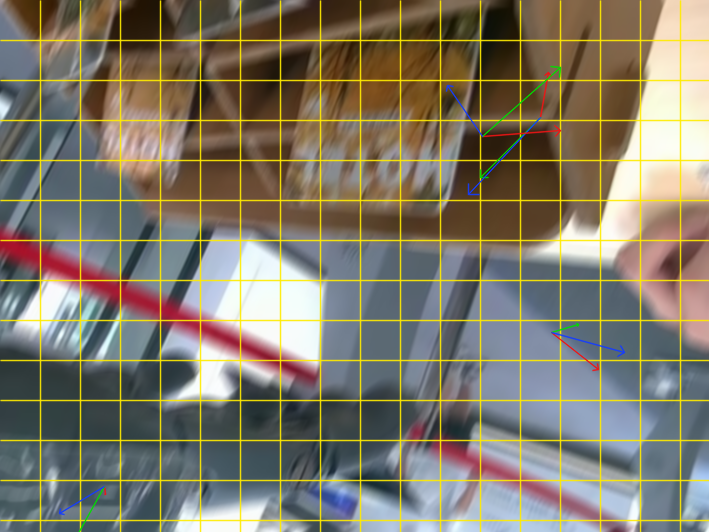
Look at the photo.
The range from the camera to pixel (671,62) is 10.1 inches.
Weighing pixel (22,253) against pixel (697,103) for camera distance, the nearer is pixel (697,103).
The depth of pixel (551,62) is 4.4 inches.
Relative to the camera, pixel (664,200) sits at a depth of 14.0 inches.
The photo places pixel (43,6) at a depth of 7.5 inches.
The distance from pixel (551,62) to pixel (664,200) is 11.1 inches.
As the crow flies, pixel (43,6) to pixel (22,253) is 36.0 inches.
